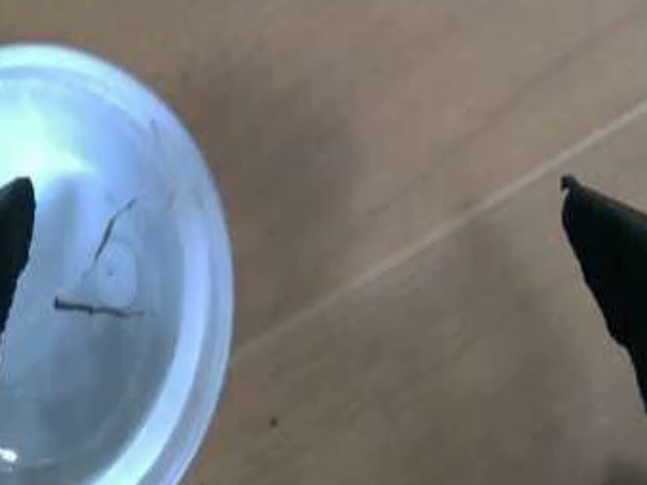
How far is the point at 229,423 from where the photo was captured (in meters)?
0.155

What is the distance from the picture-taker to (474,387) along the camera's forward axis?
0.172m

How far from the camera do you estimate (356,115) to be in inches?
7.17

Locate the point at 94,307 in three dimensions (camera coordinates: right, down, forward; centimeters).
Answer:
(-5.6, 1.2, 14.2)

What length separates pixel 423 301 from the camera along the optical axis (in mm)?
174

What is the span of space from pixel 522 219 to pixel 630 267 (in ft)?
0.260

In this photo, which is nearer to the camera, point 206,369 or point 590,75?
point 206,369

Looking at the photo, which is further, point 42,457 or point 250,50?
point 250,50

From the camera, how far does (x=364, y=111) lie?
18.3 centimetres

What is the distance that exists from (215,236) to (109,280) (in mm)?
28

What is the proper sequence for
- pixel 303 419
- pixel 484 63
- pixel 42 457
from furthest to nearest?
pixel 484 63 → pixel 303 419 → pixel 42 457

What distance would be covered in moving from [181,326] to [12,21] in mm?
88

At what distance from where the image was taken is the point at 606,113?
201mm

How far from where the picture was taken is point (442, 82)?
7.51 inches

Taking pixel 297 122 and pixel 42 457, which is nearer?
pixel 42 457

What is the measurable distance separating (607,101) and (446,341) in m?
0.082

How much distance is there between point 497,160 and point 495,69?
0.92 inches

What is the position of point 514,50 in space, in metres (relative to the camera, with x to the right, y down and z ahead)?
(0.059, -0.046, 0.199)

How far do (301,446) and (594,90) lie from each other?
4.93 inches

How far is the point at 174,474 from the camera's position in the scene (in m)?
0.141

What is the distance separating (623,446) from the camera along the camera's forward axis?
0.585 ft

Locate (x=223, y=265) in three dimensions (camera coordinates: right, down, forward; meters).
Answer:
(-0.025, 0.004, 0.152)

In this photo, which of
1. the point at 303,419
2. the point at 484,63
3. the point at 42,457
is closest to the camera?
the point at 42,457
